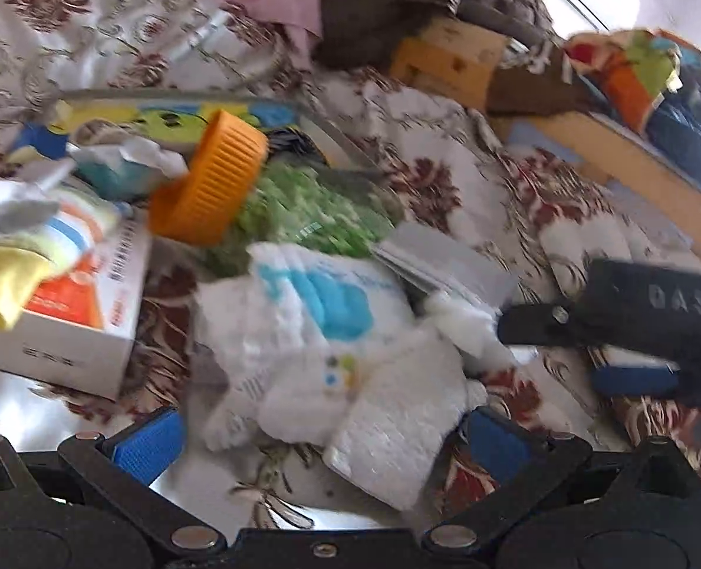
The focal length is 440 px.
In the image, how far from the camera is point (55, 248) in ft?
0.59

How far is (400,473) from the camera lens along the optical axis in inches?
8.06

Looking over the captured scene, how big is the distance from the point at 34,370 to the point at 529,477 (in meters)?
0.22

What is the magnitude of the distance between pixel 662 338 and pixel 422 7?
31.29 inches

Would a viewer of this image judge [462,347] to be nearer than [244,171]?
Yes

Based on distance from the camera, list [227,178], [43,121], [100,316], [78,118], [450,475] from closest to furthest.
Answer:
1. [100,316]
2. [450,475]
3. [227,178]
4. [43,121]
5. [78,118]

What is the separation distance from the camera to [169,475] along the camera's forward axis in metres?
0.18

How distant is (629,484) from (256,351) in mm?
174

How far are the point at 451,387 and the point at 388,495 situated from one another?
2.74 inches

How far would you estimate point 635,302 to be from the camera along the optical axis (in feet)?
0.42

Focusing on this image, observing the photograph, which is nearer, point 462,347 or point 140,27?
point 462,347

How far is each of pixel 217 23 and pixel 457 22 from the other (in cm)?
44.1

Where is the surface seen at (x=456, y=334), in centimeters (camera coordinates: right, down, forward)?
(5.9, 2.8, 24.1)

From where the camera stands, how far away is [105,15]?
530 mm

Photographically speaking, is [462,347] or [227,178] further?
[227,178]

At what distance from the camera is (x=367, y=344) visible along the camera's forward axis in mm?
233

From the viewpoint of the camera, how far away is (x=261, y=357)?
8.19 inches

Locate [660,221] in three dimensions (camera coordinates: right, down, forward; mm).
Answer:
(345, -73, 399)

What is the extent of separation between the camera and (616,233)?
0.36 m

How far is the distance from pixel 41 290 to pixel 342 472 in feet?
0.56

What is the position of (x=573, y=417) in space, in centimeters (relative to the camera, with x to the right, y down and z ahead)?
(15.7, 9.1, 26.9)

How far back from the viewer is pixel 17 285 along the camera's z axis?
0.16 metres

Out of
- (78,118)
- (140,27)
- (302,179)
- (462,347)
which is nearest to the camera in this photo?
(462,347)
